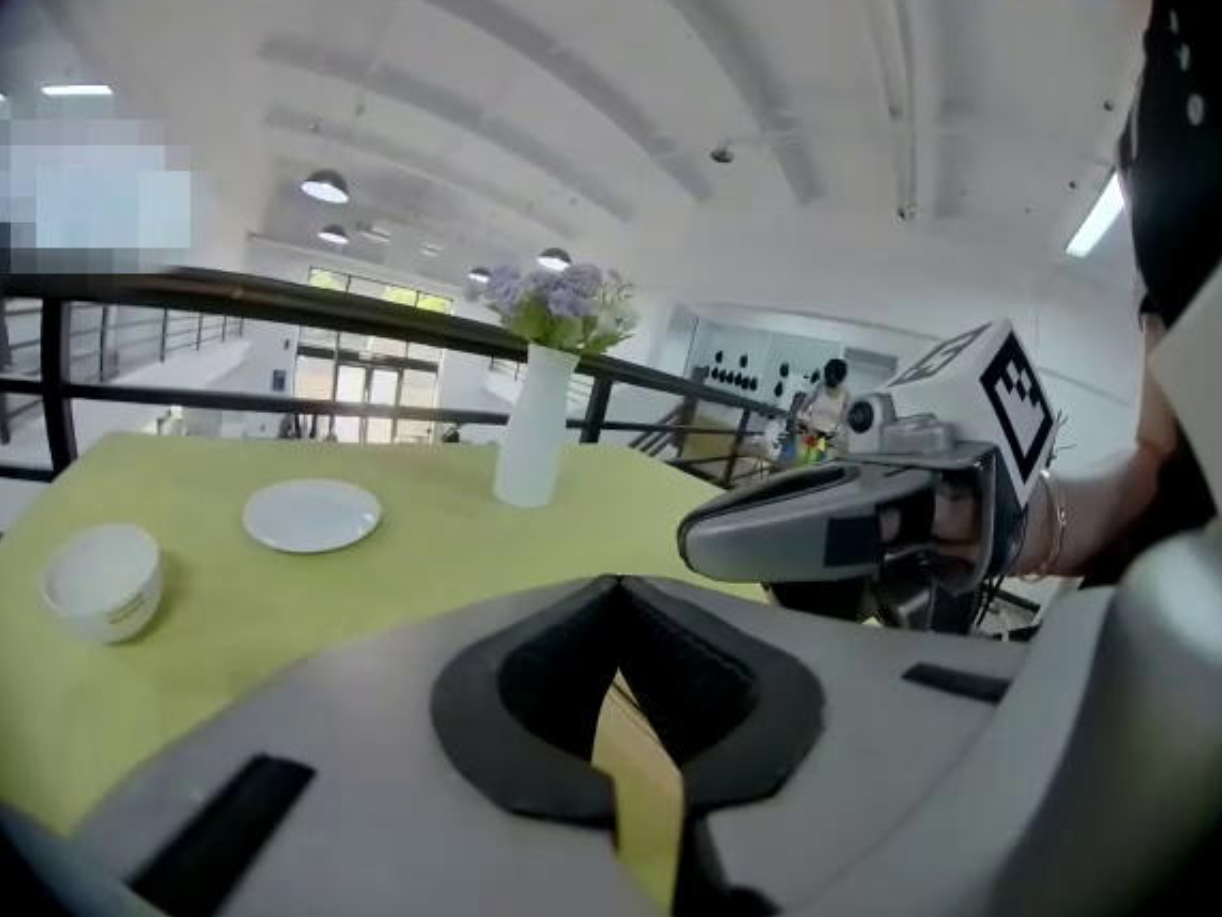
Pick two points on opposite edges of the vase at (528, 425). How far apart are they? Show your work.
True span: about 8.0 cm
Endpoints: (509, 421), (563, 434)
Span in the image = sqrt((563 - 509)^2 + (434 - 421)^2) = 56 px
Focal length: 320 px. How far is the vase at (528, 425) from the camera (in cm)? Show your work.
Depth = focal length * true span / span in the image = 320 * 8.0 / 56 = 45.7 cm
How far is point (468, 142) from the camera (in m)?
3.005
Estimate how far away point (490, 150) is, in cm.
318.2
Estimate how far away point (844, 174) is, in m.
2.365
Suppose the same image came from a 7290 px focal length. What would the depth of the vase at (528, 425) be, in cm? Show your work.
Depth = focal length * true span / span in the image = 7290 * 8.0 / 56 = 1041.4 cm
